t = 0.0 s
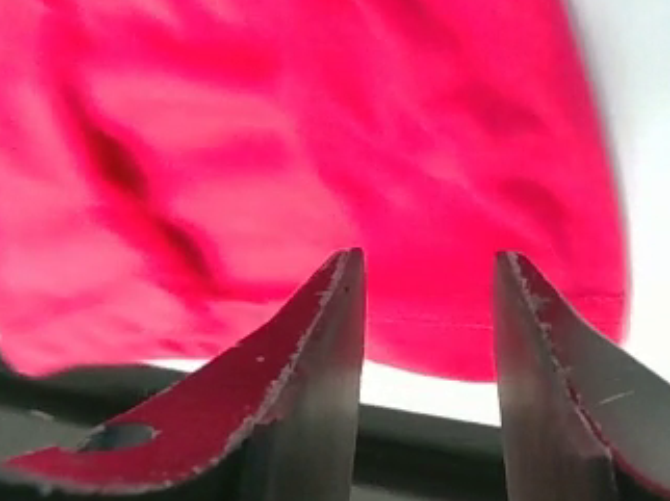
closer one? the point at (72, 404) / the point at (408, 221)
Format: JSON {"value": "point at (408, 221)"}
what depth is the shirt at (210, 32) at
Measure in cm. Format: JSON {"value_cm": 21.4}
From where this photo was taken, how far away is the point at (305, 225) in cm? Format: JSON {"value_cm": 23.3}
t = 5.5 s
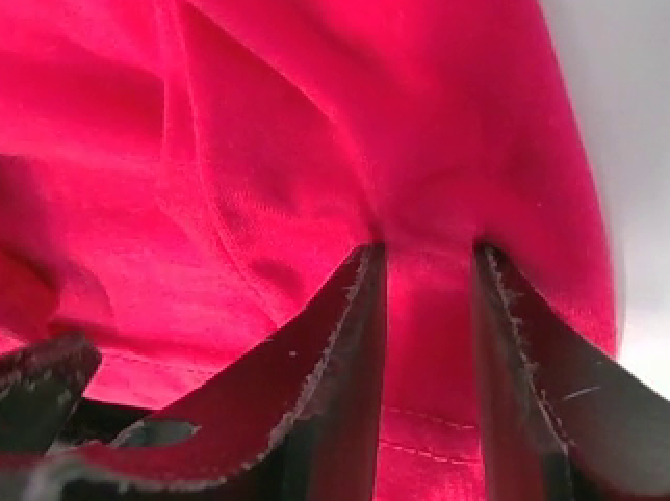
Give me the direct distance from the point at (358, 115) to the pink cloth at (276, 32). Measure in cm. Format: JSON {"value_cm": 1.9}
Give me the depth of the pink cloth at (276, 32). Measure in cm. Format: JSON {"value_cm": 13.7}
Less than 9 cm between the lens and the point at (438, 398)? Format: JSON {"value": false}
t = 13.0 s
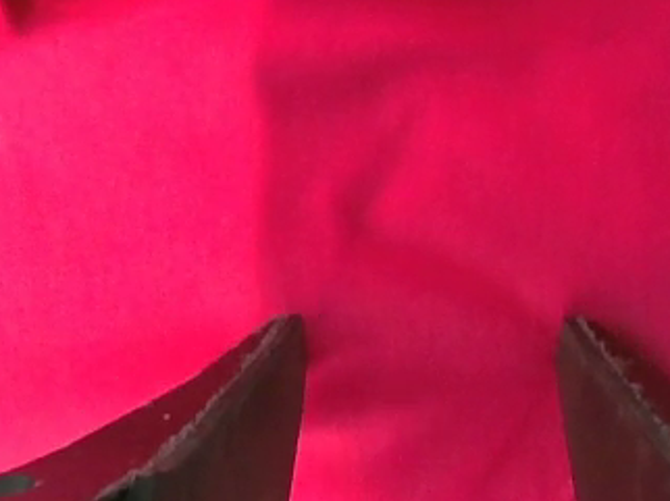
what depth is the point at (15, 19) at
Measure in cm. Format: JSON {"value_cm": 16.2}
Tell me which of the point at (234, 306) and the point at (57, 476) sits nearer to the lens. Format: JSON {"value": "point at (57, 476)"}
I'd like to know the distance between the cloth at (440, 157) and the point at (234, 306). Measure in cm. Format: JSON {"value_cm": 5.1}
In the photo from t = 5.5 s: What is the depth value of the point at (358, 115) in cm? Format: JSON {"value_cm": 13.9}
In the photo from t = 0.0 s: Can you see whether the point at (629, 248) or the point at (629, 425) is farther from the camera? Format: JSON {"value": "point at (629, 248)"}
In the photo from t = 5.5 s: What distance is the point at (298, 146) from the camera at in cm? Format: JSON {"value_cm": 14.8}
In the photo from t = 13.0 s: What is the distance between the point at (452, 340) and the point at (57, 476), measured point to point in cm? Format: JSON {"value_cm": 8.9}
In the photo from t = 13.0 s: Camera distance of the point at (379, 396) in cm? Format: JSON {"value_cm": 16.1}
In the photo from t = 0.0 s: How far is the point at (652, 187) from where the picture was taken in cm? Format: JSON {"value_cm": 19.3}
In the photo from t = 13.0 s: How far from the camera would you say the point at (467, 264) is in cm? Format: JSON {"value_cm": 15.3}
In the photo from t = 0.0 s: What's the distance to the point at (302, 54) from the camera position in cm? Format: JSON {"value_cm": 20.7}
